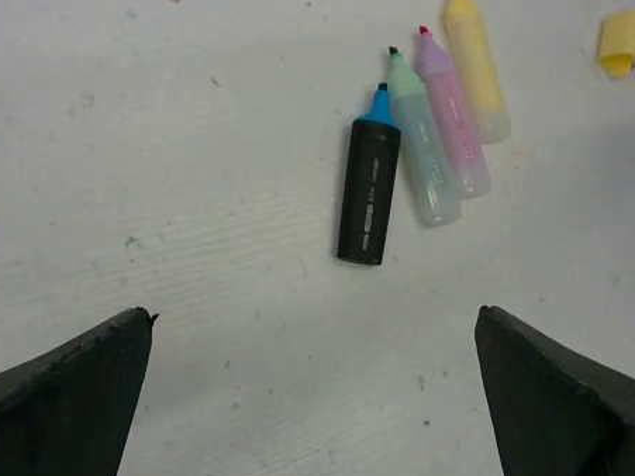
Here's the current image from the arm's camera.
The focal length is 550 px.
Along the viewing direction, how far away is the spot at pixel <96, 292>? 24.0 centimetres
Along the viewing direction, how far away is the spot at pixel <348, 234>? 27.3 centimetres
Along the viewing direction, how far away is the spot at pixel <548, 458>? 9.9 centimetres
